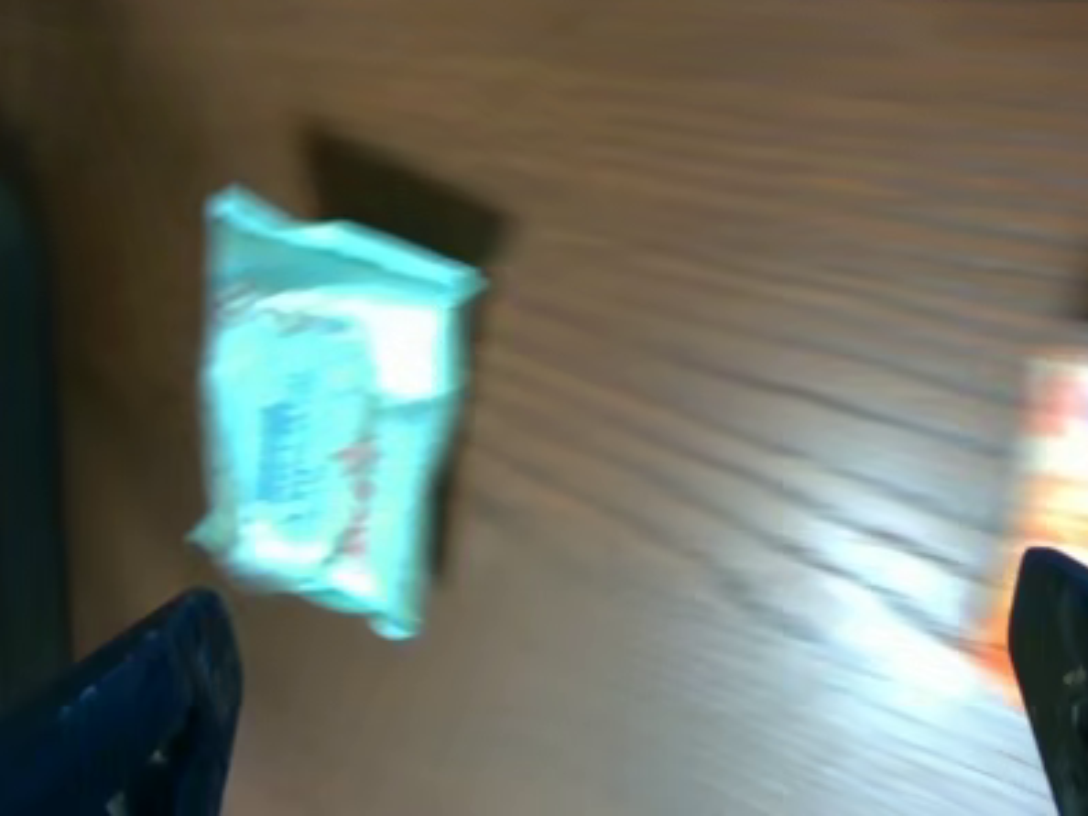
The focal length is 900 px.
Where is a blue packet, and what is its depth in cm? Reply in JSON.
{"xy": [336, 320], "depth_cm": 24.1}
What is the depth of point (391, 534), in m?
0.259
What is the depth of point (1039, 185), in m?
0.175
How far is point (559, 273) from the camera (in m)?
0.240
